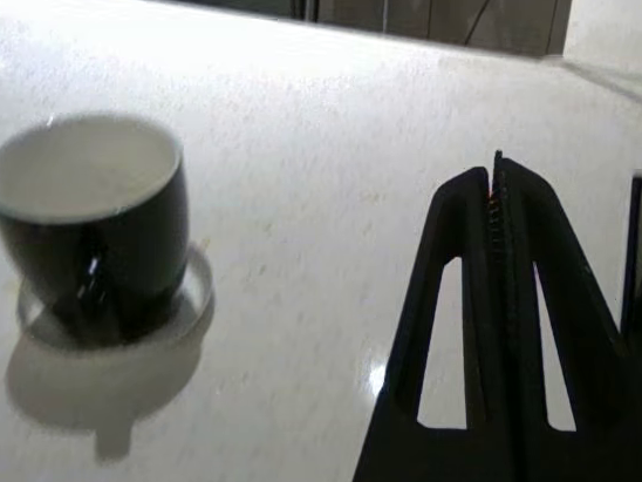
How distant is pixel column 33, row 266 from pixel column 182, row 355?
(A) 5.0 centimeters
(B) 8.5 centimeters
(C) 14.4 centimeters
B
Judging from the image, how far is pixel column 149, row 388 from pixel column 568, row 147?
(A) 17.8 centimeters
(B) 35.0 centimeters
B
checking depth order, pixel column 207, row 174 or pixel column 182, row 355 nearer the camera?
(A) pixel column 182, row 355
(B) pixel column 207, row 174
A
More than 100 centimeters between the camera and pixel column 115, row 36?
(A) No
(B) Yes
A
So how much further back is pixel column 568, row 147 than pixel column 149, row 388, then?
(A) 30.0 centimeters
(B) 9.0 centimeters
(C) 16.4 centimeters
C
